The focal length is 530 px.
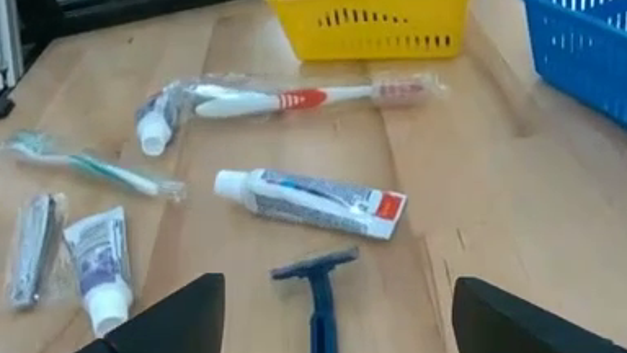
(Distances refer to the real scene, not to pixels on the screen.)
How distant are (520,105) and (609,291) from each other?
14.6 centimetres

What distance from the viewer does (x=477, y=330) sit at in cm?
9.3

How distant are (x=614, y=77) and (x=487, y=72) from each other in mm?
96

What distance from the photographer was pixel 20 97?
1.597 feet

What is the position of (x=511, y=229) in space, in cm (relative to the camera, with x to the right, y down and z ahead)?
(9.4, 2.5, 25.2)

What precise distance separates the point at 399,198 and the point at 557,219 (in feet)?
0.25

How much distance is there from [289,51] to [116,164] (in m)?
0.18

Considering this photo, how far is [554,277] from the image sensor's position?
0.745ft

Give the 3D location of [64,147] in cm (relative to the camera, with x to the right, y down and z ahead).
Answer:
(-18.0, -2.0, 37.8)

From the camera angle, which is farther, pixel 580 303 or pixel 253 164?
pixel 253 164

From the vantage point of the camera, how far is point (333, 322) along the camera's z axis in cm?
22.5

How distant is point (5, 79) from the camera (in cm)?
51.5

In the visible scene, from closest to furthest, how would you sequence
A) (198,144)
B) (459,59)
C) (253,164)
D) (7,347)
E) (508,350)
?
(508,350) < (7,347) < (253,164) < (198,144) < (459,59)

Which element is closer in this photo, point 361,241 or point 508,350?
point 508,350

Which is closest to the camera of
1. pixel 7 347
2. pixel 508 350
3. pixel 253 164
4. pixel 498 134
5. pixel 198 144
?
pixel 508 350

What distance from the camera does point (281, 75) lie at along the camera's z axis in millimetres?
421

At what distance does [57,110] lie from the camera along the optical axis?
0.45 m

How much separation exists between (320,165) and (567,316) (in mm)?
158

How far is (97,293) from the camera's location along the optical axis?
9.35 inches

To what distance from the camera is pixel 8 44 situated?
0.52 metres

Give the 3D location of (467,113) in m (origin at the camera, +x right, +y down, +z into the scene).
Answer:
(0.096, -0.039, 0.335)

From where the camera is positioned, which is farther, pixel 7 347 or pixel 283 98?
pixel 283 98

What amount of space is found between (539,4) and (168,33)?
14.23 inches
